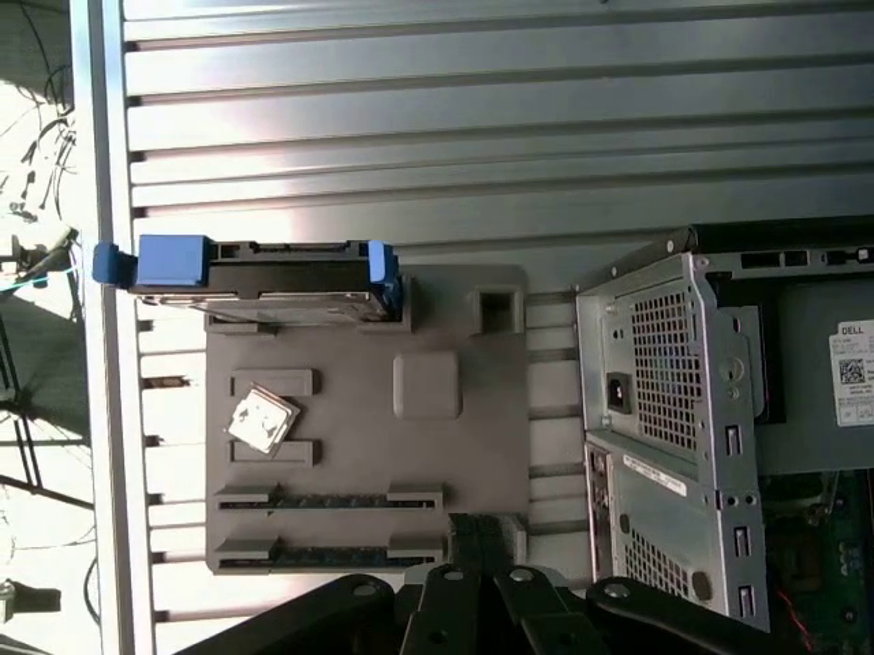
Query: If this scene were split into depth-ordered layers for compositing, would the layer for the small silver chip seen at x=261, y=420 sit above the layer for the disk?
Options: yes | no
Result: no
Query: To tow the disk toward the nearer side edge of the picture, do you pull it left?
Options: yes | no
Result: yes
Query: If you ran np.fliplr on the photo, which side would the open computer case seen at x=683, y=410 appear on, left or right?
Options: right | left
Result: left
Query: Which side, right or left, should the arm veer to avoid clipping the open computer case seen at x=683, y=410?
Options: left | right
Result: left
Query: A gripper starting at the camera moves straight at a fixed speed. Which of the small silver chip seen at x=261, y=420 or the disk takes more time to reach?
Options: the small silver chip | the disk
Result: the small silver chip
